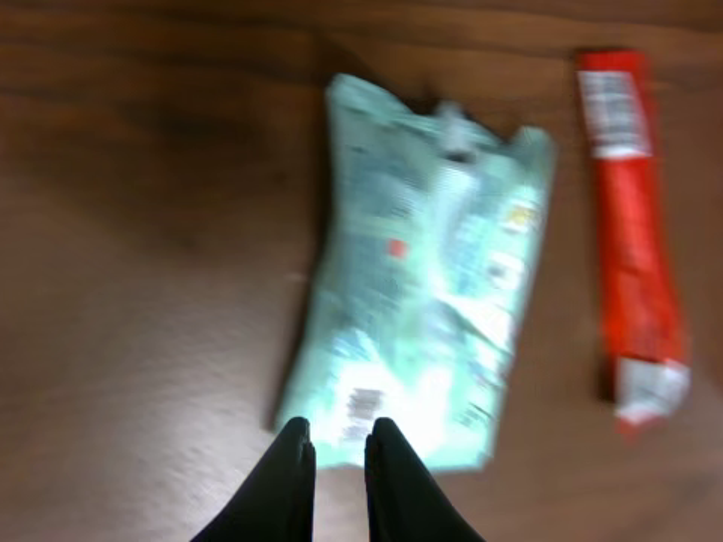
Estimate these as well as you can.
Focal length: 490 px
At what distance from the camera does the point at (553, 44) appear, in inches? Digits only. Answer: 7.4
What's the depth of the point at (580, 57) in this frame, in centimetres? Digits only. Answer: 19.2
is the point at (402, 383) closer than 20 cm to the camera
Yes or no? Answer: Yes
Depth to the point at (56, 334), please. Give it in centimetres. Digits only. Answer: 15.5
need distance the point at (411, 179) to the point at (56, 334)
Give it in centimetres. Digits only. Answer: 12.7
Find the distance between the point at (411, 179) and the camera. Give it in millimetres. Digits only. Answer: 158
